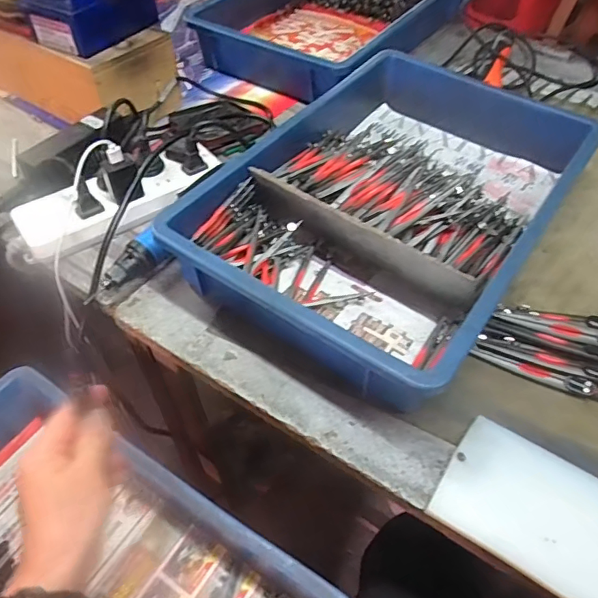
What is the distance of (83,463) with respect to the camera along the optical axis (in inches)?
12.89

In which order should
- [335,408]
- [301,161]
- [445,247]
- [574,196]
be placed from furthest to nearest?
[574,196] > [301,161] > [445,247] > [335,408]

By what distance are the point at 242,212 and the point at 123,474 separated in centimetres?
31.0

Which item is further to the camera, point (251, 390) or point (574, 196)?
point (574, 196)

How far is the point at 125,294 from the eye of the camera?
492mm

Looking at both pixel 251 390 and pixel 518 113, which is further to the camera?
pixel 518 113

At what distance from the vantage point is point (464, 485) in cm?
37.2

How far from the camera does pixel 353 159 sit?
0.534 m

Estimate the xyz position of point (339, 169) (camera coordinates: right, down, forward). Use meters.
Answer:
(0.042, -0.135, 0.527)

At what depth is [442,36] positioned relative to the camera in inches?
34.80

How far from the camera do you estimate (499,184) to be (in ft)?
2.009

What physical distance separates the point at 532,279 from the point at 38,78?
0.666 m

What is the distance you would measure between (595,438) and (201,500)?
0.342 metres

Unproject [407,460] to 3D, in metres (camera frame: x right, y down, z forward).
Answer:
(0.085, 0.127, 0.393)

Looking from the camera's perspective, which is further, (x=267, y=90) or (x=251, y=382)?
(x=267, y=90)

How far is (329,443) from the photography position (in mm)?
399

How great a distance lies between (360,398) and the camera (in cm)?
41.9

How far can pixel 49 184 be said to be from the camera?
22.44 inches

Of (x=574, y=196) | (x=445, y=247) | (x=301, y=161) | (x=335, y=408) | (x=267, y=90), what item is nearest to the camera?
(x=335, y=408)

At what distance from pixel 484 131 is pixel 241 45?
36.2 cm

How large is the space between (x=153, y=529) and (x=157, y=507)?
0.074 feet

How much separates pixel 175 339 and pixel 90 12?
41.5cm

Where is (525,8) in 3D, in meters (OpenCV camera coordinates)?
(0.931, -1.193, 2.088)
